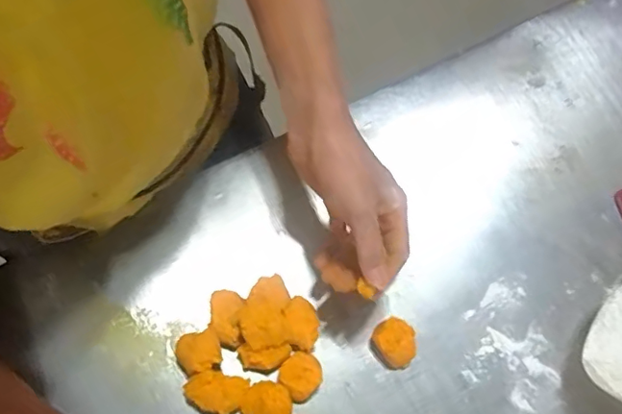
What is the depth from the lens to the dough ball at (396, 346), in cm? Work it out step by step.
Edges: (392, 316), (392, 370)
Actual size across the line of sight ≈ 5.0 cm
Size in pixels = 370 - 316 = 54 px
Focal length ≈ 540 px
Distance from the camera = focal length · actual size / size in pixels = 540 · 5.0 / 54 = 50.0 cm
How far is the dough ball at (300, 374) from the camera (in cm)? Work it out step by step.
Edges: (288, 357), (315, 393)
Actual size across the line of sight ≈ 4.0 cm
Size in pixels = √((315 - 288)² + (393 - 357)²) = 45 px
Distance from the camera = focal length · actual size / size in pixels = 540 · 4.0 / 45 = 48.0 cm
